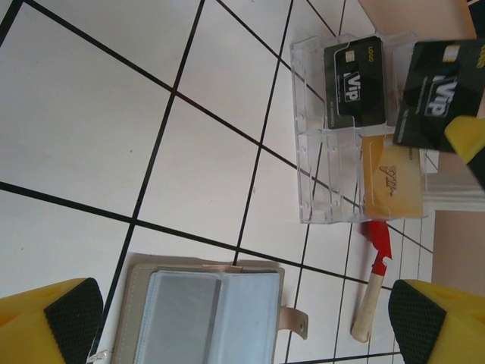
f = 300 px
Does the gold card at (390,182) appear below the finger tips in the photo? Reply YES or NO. NO
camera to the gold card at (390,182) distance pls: roughly 31.9 cm
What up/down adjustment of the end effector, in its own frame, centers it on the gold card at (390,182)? down: 6.8 cm
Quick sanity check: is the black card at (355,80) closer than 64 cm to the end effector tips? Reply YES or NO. YES
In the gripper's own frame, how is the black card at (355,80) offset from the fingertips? right: 11.7 cm, up: 3.0 cm, forward: 26.0 cm
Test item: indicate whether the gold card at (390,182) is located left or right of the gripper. right
